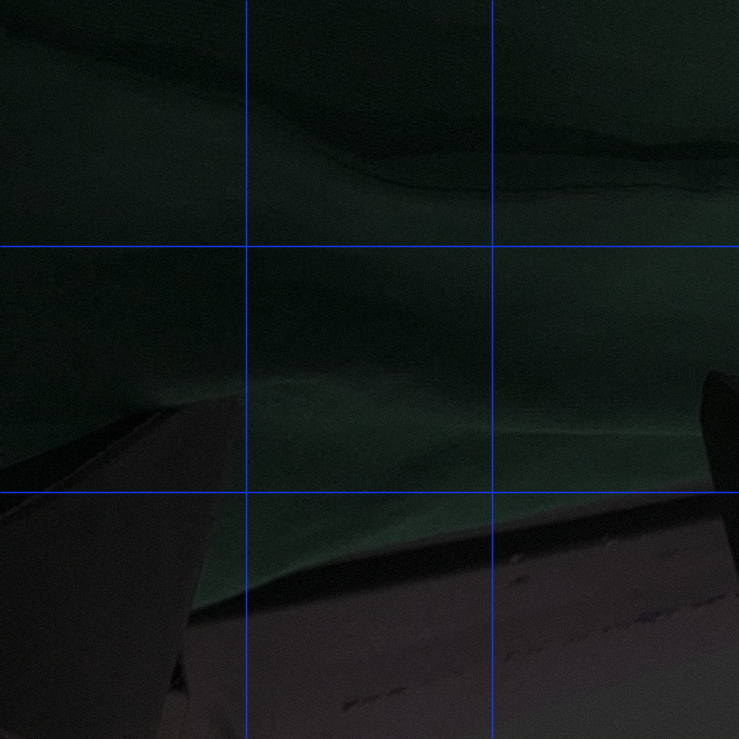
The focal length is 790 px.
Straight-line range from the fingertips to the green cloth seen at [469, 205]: 0.039m.
